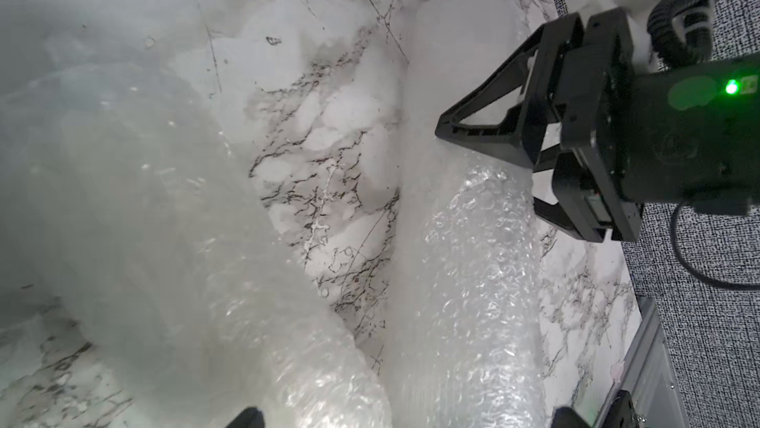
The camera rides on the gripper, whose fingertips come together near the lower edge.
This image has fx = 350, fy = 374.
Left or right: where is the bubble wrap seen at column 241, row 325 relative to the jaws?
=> left
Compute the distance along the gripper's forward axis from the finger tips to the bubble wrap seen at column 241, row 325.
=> approximately 2.6 cm
